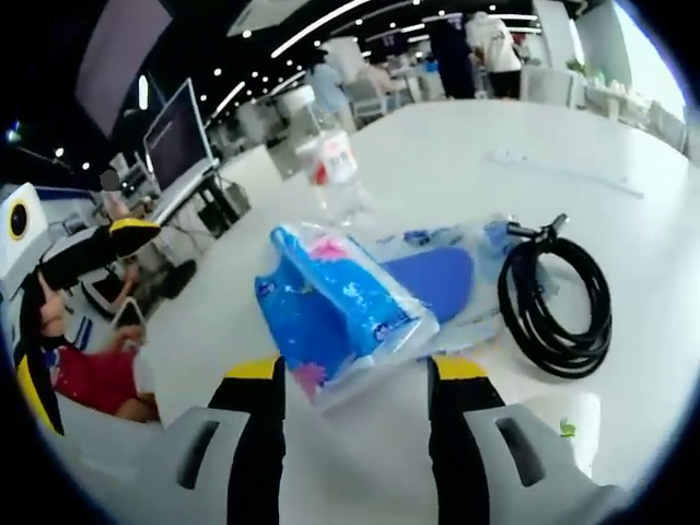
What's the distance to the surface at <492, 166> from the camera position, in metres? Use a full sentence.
The surface at <492, 166> lies at roughly 0.28 metres from the camera.
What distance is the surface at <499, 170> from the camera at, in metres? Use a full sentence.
The distance between the lens and the surface at <499, 170> is 0.27 metres.
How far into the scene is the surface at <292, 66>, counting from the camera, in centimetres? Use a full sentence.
Relative to the camera, the surface at <292, 66> sits at a depth of 330 centimetres.
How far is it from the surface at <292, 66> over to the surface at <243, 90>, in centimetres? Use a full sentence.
The vector from the surface at <292, 66> to the surface at <243, 90> has a length of 108 centimetres.
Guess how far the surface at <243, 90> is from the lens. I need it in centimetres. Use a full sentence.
The distance from the camera to the surface at <243, 90> is 330 centimetres.
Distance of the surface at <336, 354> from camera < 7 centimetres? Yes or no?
No.
